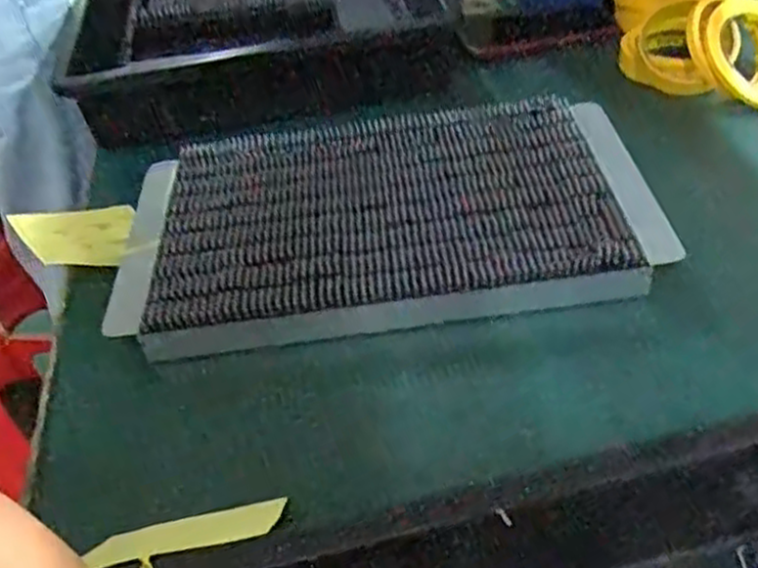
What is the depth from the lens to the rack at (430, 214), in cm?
56.9
